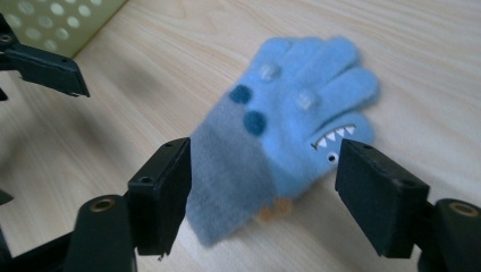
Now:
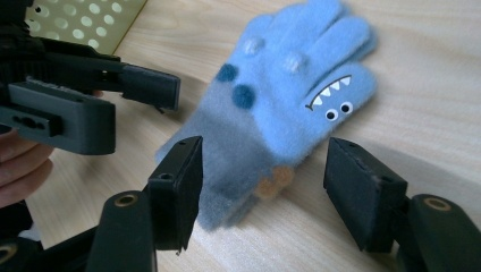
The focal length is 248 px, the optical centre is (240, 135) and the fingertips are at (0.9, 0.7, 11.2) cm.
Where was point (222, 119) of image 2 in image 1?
[229, 138]
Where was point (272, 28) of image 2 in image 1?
[289, 57]
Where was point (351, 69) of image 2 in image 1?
[356, 119]
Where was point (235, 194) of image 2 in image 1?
[237, 217]
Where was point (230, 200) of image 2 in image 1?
[232, 222]
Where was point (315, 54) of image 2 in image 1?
[327, 97]
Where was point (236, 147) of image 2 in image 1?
[242, 170]
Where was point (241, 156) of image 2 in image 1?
[246, 182]
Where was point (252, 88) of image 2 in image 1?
[264, 117]
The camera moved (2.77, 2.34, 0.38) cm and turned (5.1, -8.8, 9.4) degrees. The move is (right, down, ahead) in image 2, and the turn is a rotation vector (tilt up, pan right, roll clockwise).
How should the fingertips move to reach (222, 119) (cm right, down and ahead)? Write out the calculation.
Match in image 1: (229, 138)
Lens distortion: small
Without the rotation = (229, 138) rotated by (-5.1, 8.8, -9.4) degrees = (270, 159)
Disparity in x = 270 - 222 = 48 px
Pixels from centre = 270 - 240 = 30 px
Depth = (focal length * move right - pixels from centre * move ahead) / disparity = (248 * 2.77 - 30 * 0.38) / 48 = (686.96 - 11.4) / 48 = 675.56 / 48 = 14.1 cm
Right of the camera = (x - centre x) * depth / focal length = (222 - 240) * 14.1 / 248 = -1.0 cm
Down from the camera = (y - centre y) * depth / focal length = (119 - 135) * 14.1 / 248 = -0.9 cm
Offset = (right, down, depth) - fingertips = (-1.0, -0.9, 14.1) - (0.9, 0.7, 11.2) = (-1.9, -1.6, 2.9) cm
If I closed now, would that point be between the fingertips? no
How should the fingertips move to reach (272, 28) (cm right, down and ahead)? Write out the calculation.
Match in image 1: (289, 57)
Lens distortion: small
Without the rotation = (289, 57) rotated by (-5.1, 8.8, -9.4) degrees = (316, 68)
Disparity in x = 316 - 272 = 44 px
Pixels from centre = 316 - 240 = 76 px
Depth = (focal length * move right - pixels from centre * move ahead) / disparity = (248 * 2.77 - 76 * 0.38) / 44 = (686.96 - 28.88) / 44 = 658.08 / 44 = 15.0 cm
Right of the camera = (x - centre x) * depth / focal length = (272 - 240) * 15.0 / 248 = 1.9 cm
Down from the camera = (y - centre y) * depth / focal length = (28 - 135) * 15.0 / 248 = -6.5 cm
Offset = (right, down, depth) - fingertips = (1.9, -6.5, 15.0) - (0.9, 0.7, 11.2) = (1.0, -7.2, 3.8) cm
If I closed now, would that point be between the fingertips? no
